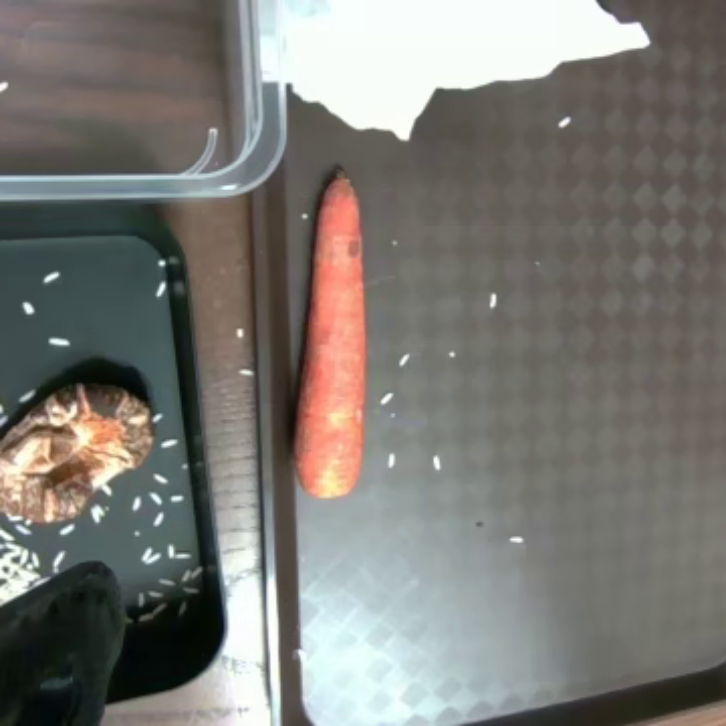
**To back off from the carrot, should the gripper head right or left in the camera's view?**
right

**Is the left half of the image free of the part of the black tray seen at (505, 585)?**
yes

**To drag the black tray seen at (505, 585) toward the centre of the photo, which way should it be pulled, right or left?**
left

